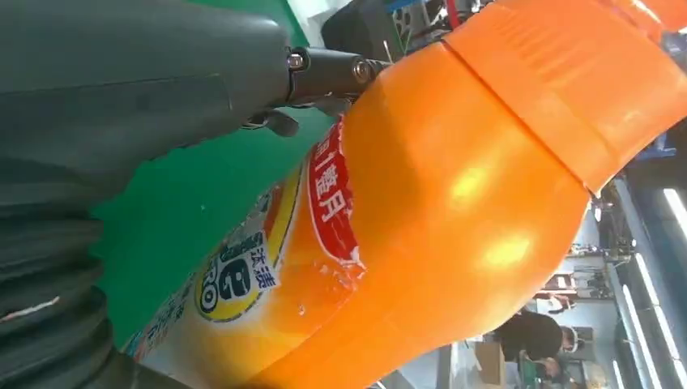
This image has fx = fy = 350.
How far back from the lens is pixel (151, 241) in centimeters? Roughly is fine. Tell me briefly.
The z-distance from the camera to pixel (151, 241) is 36 cm.
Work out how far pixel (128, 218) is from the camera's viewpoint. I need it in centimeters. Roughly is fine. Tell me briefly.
The camera is separated from pixel (128, 218) by 34 cm.
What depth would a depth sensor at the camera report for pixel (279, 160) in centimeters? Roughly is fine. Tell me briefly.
The z-distance from the camera to pixel (279, 160) is 55 cm.
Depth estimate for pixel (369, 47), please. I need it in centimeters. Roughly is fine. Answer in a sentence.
As far as I can tell, pixel (369, 47) is 69 cm from the camera.
